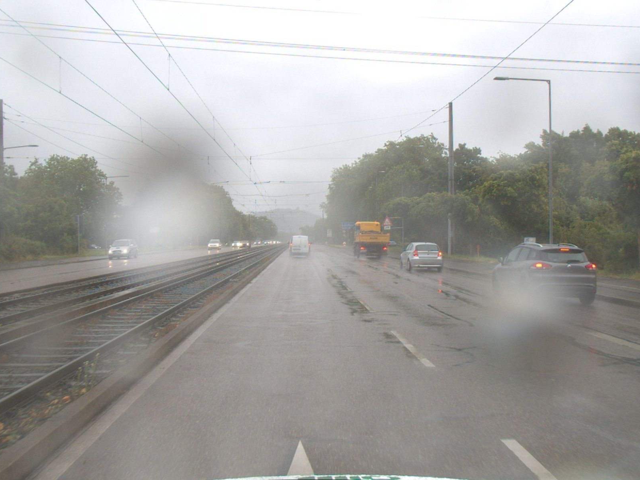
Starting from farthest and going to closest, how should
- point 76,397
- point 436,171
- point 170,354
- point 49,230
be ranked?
point 436,171, point 49,230, point 170,354, point 76,397

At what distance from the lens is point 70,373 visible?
25.3 feet

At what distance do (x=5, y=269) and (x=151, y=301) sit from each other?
27.0 metres

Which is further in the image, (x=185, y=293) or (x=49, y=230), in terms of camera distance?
(x=49, y=230)

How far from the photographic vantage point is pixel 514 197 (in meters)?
34.1

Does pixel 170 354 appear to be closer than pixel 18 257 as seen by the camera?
Yes

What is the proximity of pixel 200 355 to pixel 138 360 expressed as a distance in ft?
2.74

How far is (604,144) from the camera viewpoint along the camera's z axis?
66249mm

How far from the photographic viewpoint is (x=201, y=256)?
54.8 metres

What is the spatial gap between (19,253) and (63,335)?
4142 cm

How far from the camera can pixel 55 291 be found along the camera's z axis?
2108 cm

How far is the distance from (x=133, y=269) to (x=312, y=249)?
22605mm

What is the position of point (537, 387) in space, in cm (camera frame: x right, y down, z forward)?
(231, 149, 687)

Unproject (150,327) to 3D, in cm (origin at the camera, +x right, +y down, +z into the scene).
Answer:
(-310, 153, 1181)

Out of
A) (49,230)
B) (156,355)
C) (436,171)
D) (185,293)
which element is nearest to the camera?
(156,355)

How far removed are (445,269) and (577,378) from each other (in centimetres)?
2427

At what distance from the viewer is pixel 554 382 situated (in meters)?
7.12

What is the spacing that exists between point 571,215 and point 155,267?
79.7 feet

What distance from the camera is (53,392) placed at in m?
6.98

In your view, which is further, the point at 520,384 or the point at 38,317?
the point at 38,317

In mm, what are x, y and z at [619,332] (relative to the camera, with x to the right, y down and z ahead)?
(5154, 1516, 11171)

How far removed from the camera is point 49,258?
55.3 metres

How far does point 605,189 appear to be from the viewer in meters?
23.0
